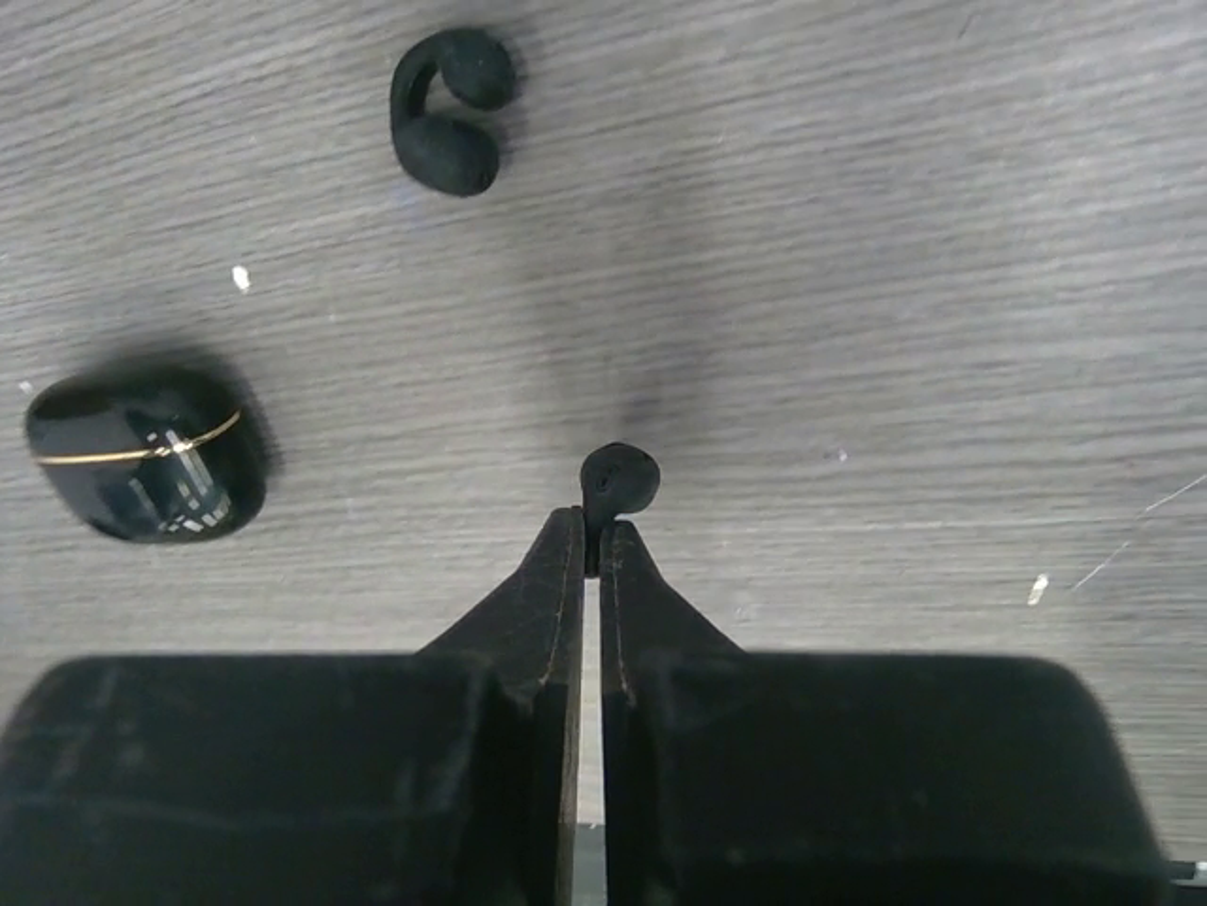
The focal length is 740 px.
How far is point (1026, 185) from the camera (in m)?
0.120
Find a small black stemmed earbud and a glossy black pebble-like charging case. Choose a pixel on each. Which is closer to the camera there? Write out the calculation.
Small black stemmed earbud: pixel (446, 151), depth ≈ 12.4 cm
Glossy black pebble-like charging case: pixel (148, 448), depth ≈ 16.0 cm
Compare the depths: 12.4 < 16.0
Closer to the camera: small black stemmed earbud
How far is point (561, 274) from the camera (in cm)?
14.4
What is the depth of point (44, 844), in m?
0.029
